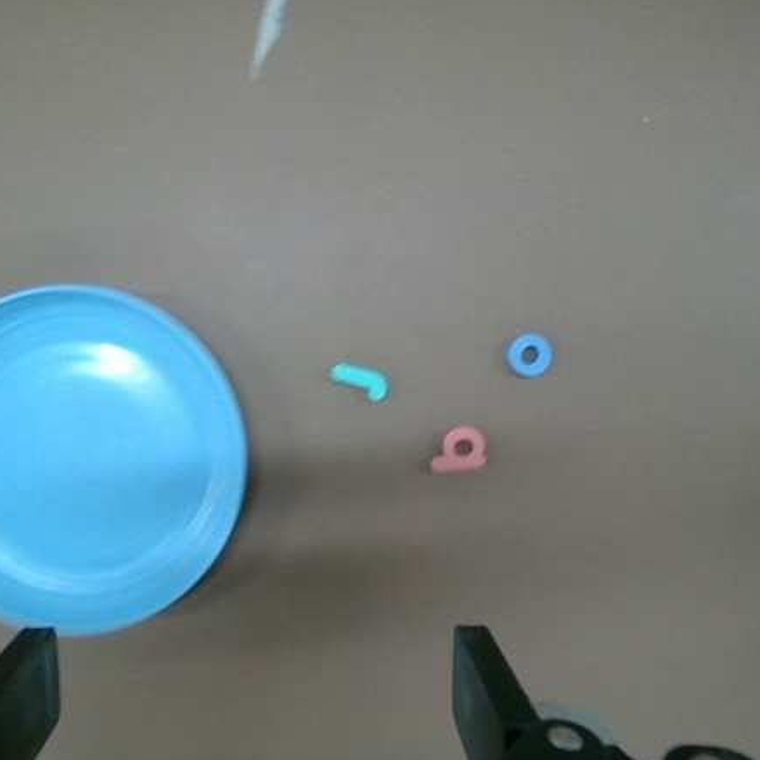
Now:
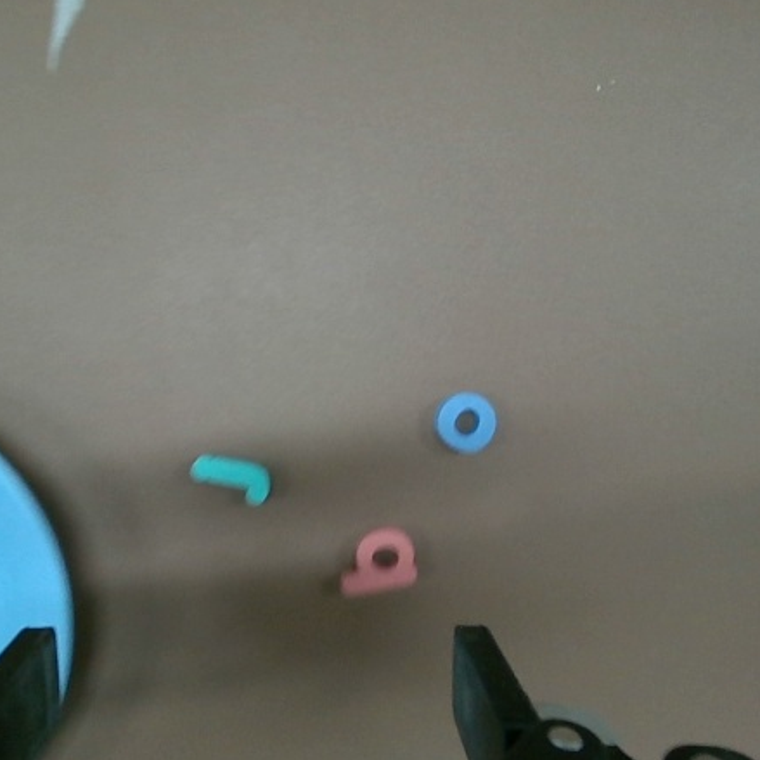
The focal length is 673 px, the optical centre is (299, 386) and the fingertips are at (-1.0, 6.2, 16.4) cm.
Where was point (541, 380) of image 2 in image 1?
[586, 330]
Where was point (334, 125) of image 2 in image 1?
[452, 133]
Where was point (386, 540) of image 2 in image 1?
[465, 434]
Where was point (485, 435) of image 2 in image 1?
[542, 365]
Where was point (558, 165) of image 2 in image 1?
[611, 174]
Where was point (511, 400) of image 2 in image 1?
[564, 343]
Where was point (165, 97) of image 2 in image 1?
[332, 105]
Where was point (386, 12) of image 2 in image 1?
[495, 52]
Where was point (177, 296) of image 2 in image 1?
[329, 249]
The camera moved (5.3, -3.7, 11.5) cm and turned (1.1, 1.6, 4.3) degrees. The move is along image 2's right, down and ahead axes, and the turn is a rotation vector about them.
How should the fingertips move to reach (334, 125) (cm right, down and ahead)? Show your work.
In image 1: (452, 133)
Lens distortion: small
With the camera's turn undone = (452, 133) rotated by (-1.1, -1.6, -4.3) degrees = (413, 139)
Shift in x = 413 − 334 = 79 px
Pixels from centre = 413 − 299 = 114 px
Depth = (focal length × move right − pixels from centre × move ahead) ÷ shift = (673 × 5.3 − 114 × 11.5) ÷ 79 = (3566.9 − 1311) ÷ 79 = 2255.9 ÷ 79 = 28.6 cm
Right of the camera = (x − centre x) × depth ÷ focal length = (334 − 299) × 28.6 ÷ 673 = 1.5 cm
Down from the camera = (y − centre y) × depth ÷ focal length = (125 − 386) × 28.6 ÷ 673 = -11.1 cm
Offset = (right, down, depth) − fingertips = (1.5, -11.1, 28.6) − (-1.0, 6.2, 16.4) = (2.5, -17.3, 12.2) cm
If I closed now, would that point be between the fingertips? no
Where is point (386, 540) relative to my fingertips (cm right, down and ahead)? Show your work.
In image 1: (465, 434)
Lens distortion: small
With the camera's turn undone = (465, 434) rotated by (-1.1, -1.6, -4.3) degrees = (449, 435)
Shift in y = 435 − 540 = -105 px
Pixels from centre = 435 − 386 = 49 px
Depth = (focal length × move down − pixels from centre × move ahead) ÷ shift = (673 × (-3.7) − 49 × 11.5) ÷ (-105) = (-2490.1 − 563.5) ÷ (-105) = -3053.6 ÷ (-105) = 29.1 cm
Right of the camera = (x − centre x) × depth ÷ focal length = (386 − 299) × 29.1 ÷ 673 = 3.8 cm
Down from the camera = (y − centre y) × depth ÷ focal length = (540 − 386) × 29.1 ÷ 673 = 6.7 cm
Offset = (right, down, depth) − fingertips = (3.8, 6.7, 29.1) − (-1.0, 6.2, 16.4) = (4.8, 0.5, 12.7) cm
If I closed now, would that point be between the fingertips? no
